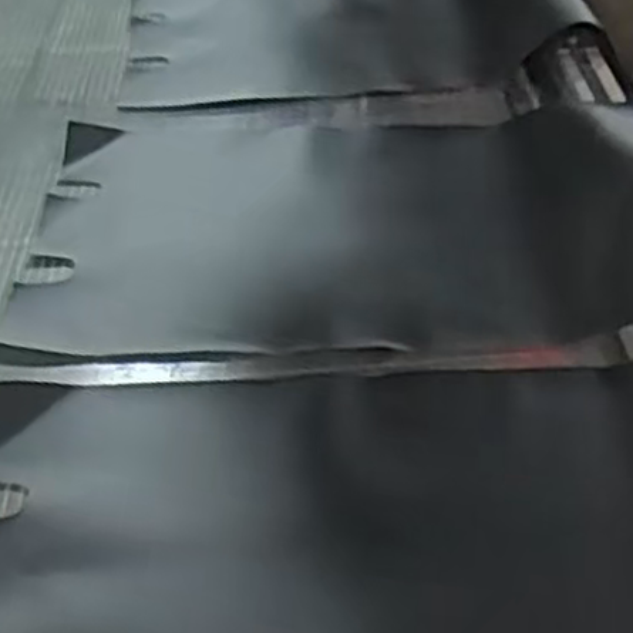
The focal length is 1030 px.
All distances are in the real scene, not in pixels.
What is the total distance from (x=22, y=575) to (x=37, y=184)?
0.456m

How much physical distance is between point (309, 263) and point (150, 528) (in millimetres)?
287

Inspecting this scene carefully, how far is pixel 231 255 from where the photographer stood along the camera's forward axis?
92.3 centimetres

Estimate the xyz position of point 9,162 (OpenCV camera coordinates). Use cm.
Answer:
(-30.8, -15.6, 106.3)

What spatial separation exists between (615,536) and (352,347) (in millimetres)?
252

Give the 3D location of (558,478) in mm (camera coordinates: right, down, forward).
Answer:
(172, 116, 730)

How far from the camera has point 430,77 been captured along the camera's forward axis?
113.9 centimetres

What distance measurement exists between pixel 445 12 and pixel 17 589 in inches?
33.43

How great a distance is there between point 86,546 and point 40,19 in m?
0.864

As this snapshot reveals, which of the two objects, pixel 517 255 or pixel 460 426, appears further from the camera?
pixel 517 255

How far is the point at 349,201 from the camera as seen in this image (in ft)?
3.162

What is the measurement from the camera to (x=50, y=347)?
2.772 feet

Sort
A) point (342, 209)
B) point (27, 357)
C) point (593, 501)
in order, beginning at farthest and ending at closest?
point (342, 209) > point (27, 357) > point (593, 501)

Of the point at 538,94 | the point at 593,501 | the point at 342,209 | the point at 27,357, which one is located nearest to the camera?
the point at 593,501

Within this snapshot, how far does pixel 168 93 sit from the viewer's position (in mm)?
1171

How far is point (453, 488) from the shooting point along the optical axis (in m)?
0.731

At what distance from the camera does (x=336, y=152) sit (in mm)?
1027

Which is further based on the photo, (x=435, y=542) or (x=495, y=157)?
(x=495, y=157)

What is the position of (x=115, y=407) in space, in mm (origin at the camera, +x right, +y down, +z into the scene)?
(-150, 68, 801)

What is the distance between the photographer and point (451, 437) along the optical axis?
754 mm

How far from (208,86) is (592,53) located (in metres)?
0.443

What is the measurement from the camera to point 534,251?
0.871m
